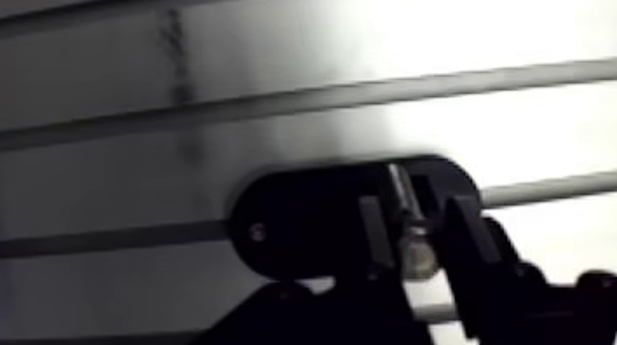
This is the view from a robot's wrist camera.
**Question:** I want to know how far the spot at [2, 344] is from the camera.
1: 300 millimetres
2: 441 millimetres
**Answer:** 1

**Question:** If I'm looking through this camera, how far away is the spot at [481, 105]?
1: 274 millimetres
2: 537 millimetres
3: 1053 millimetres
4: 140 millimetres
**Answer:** 1

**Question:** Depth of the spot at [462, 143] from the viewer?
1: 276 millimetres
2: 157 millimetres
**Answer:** 1

